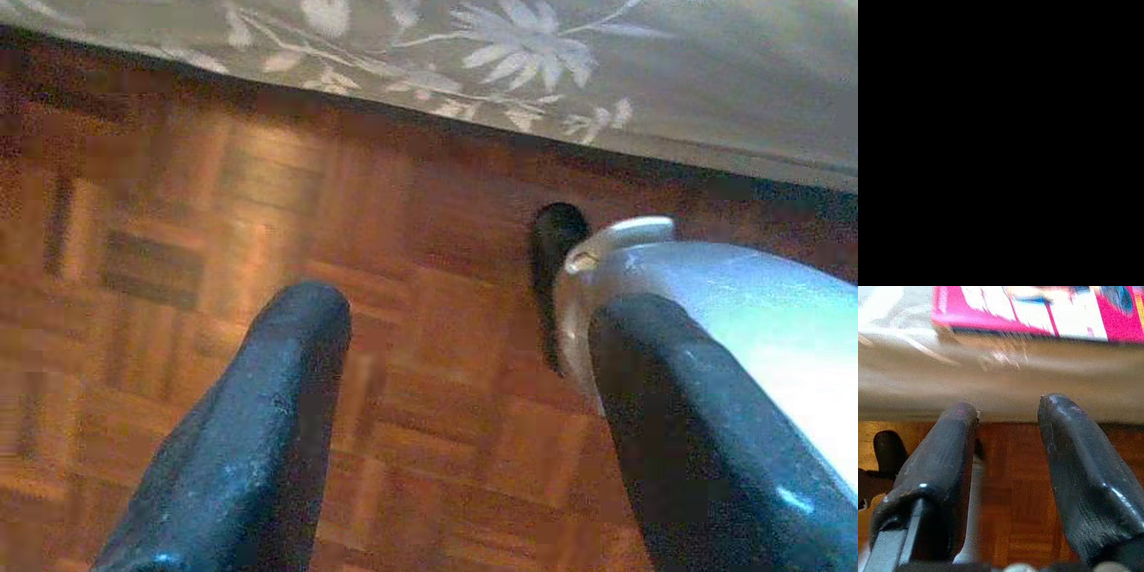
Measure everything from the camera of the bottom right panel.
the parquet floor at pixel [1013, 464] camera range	77.2 centimetres
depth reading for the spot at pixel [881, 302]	22.7 centimetres
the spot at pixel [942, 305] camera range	22.8 centimetres
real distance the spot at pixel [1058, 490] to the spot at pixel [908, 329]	22.4 centimetres
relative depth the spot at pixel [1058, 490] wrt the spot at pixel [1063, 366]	-17.0 centimetres
